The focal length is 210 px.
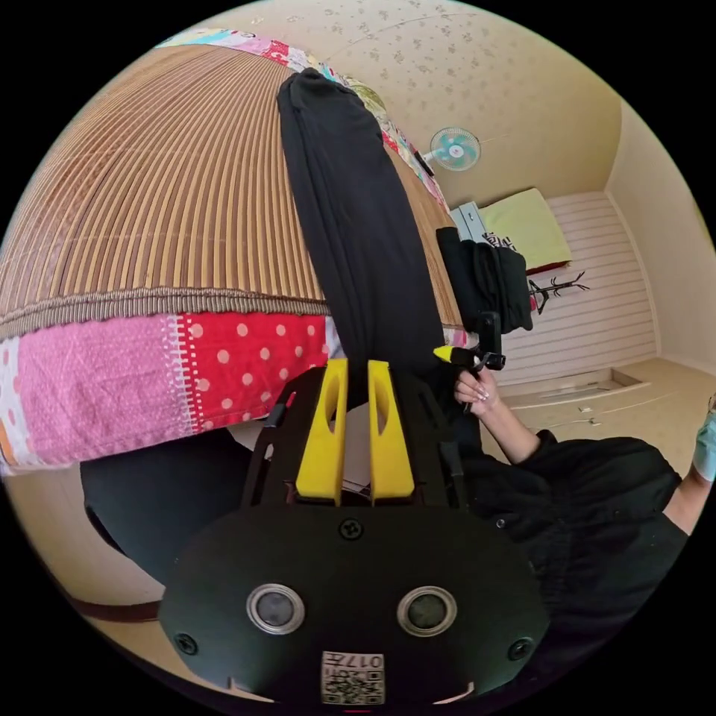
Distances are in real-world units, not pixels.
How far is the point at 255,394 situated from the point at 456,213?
3.246 metres

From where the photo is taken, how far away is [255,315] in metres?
0.158

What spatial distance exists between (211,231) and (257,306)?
8.2 centimetres

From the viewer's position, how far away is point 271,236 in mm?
174

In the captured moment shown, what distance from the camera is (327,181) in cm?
22.6

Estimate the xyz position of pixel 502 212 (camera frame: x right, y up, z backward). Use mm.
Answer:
(1887, 2075, -1999)

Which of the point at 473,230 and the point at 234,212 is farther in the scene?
the point at 473,230

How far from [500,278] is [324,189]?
764 mm

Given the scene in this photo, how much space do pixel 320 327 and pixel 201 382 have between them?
123 mm

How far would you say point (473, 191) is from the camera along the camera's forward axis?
188.6cm

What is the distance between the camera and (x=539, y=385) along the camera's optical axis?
2.625 m

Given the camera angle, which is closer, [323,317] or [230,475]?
[230,475]

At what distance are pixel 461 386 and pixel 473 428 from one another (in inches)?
12.00

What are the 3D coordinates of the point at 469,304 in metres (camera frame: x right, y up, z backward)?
(0.439, 0.256, -0.777)

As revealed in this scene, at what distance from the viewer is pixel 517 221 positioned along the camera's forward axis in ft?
6.287

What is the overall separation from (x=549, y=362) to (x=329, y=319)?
3.734 m

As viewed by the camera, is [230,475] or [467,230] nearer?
[230,475]

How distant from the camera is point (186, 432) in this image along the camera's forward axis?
12.9cm

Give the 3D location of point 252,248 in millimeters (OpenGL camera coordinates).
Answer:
(-98, 107, -158)

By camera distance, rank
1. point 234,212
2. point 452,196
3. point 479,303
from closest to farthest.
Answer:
point 234,212 → point 479,303 → point 452,196

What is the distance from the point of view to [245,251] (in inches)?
5.99

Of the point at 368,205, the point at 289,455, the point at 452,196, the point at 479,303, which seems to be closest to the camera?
the point at 289,455

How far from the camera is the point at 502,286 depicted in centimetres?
68.6
